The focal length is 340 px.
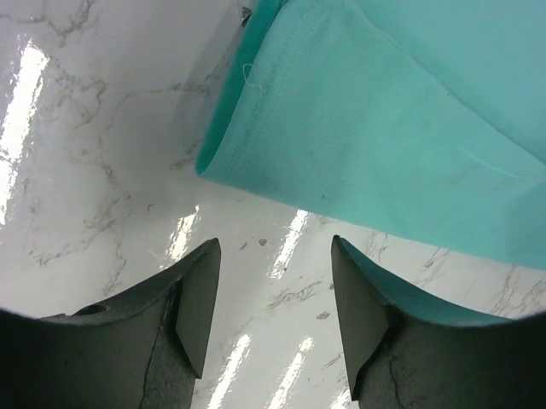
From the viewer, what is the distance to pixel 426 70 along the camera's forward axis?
197 mm

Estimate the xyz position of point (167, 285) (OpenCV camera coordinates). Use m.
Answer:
(-0.030, 0.022, 0.091)

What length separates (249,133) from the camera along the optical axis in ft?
0.537

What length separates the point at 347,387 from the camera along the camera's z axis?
0.291 meters

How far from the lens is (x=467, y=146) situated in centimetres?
24.0

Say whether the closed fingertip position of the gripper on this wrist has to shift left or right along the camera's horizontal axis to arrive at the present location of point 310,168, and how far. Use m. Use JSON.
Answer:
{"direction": "right", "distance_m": 0.020}

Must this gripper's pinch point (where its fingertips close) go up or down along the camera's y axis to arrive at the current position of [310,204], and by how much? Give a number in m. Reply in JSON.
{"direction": "up", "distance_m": 0.020}

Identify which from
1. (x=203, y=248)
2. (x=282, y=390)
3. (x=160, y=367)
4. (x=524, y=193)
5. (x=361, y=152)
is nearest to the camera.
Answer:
(x=160, y=367)

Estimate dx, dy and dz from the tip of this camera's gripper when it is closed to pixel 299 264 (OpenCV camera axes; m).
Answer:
(0.016, 0.018, 0.062)

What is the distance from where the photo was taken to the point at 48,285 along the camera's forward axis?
149mm

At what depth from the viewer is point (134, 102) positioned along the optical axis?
0.137 m

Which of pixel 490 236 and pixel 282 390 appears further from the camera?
pixel 490 236

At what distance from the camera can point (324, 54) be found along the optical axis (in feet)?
0.544

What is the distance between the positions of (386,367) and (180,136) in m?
0.122

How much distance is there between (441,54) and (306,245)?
0.464 feet

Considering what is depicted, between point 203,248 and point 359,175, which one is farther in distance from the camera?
point 359,175

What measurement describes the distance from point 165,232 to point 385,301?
11.7 cm

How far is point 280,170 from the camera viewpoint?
179mm

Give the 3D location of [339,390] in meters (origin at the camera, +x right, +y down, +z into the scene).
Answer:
(0.053, 0.160, 0.287)

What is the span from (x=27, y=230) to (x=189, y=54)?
100mm

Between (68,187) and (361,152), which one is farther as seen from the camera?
(361,152)

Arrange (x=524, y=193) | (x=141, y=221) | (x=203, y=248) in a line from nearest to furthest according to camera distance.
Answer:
(x=203, y=248)
(x=141, y=221)
(x=524, y=193)

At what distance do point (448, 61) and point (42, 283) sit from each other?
250mm

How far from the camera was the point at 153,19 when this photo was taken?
129mm

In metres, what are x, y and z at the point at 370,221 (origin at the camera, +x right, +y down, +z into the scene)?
(0.063, 0.011, 0.225)

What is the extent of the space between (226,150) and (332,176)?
0.067 metres

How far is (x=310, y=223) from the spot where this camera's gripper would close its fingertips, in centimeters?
5.8
